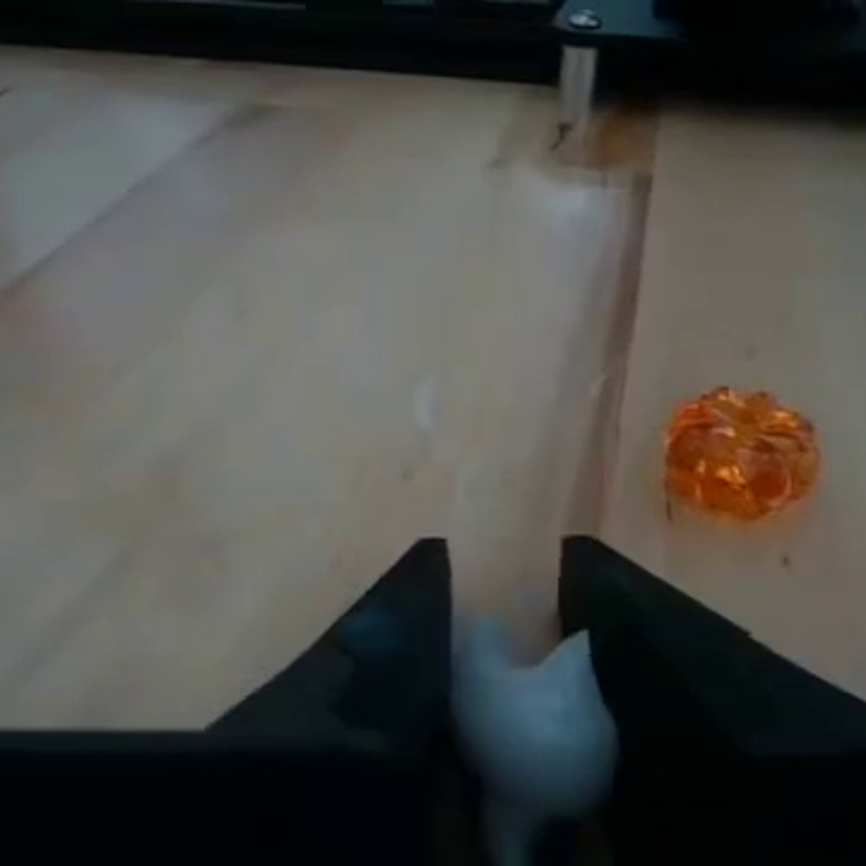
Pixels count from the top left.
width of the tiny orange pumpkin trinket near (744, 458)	0.025 m
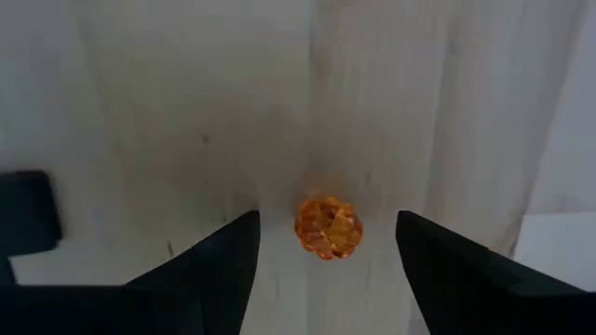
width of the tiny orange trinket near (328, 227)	0.023 m
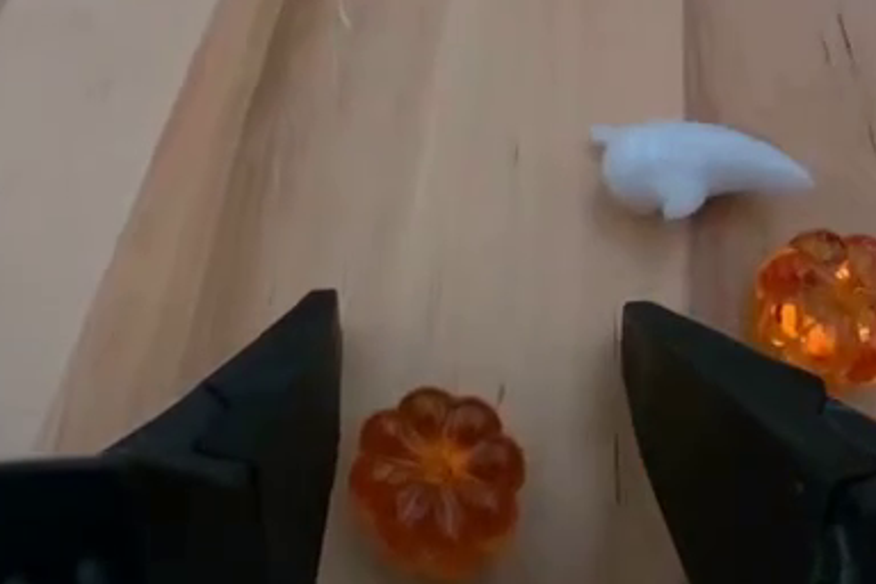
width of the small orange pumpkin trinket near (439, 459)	0.022 m
